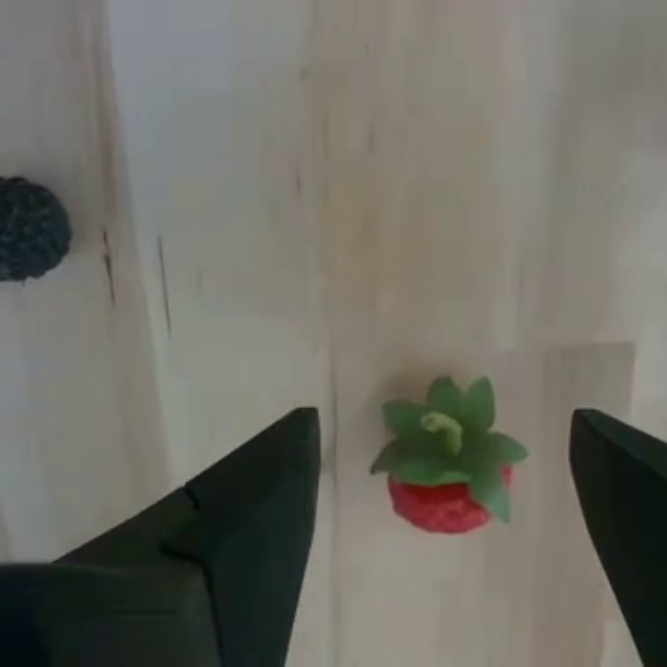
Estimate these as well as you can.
Is the gripper going to be short of the red toy strawberry @ [447, 460] even after moving 3 inches in the direction it points? Yes or no?
no
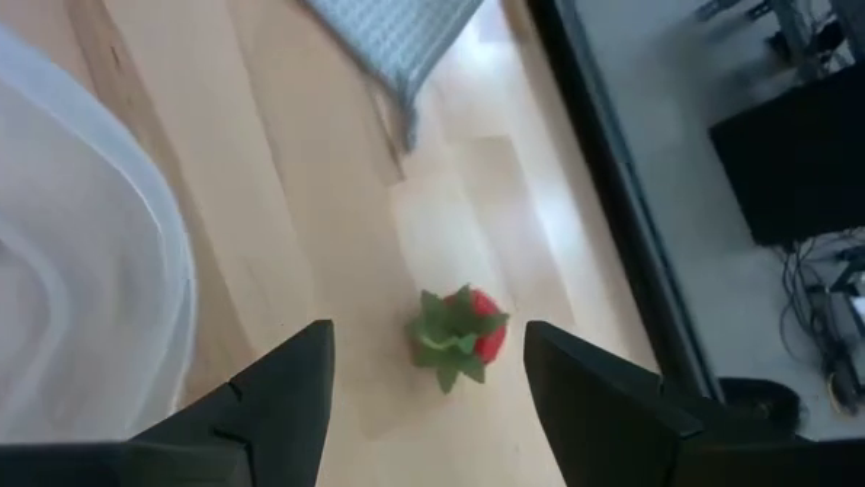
Is the gripper going to be short of the red toy strawberry even after moving 5 inches in the direction it points? Yes or no?
no
